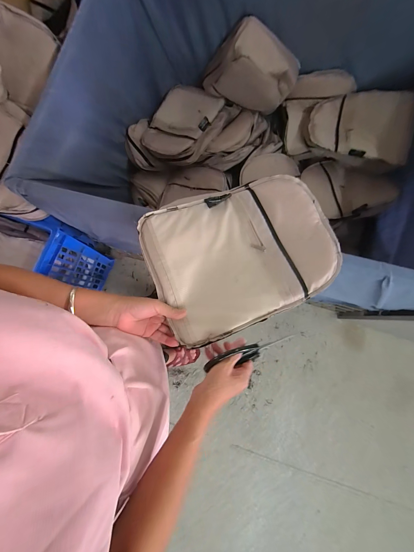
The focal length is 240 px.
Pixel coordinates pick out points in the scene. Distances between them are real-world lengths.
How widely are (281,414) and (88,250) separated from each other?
119.4cm

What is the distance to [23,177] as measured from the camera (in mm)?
614

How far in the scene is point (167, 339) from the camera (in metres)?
0.444

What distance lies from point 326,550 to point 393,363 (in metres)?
0.857

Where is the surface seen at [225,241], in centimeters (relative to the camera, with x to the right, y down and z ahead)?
(3.9, -7.1, 49.1)

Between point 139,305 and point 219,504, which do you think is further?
point 219,504

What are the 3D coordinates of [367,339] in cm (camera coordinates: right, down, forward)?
(80.1, 31.7, 118.6)

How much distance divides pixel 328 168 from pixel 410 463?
1.379 m

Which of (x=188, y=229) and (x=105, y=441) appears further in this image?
(x=188, y=229)

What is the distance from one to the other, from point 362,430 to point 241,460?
0.582 m

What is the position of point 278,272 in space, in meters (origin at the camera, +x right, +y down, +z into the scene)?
(0.142, -0.007, 0.472)

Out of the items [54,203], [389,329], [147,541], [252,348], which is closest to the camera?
[147,541]

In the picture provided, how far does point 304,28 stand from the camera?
0.806 metres

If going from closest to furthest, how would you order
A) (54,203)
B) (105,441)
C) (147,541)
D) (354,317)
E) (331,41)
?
(105,441) → (147,541) → (54,203) → (331,41) → (354,317)

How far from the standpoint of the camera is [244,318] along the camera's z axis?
1.453 ft

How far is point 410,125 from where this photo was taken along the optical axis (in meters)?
0.866

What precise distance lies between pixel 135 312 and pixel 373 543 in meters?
1.474

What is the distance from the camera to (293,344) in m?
1.194

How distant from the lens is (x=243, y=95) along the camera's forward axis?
95.1 cm

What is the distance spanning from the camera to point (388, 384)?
1.133m

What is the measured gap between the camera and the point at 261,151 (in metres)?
1.013

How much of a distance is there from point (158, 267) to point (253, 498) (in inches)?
48.73

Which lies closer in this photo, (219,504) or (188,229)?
(188,229)
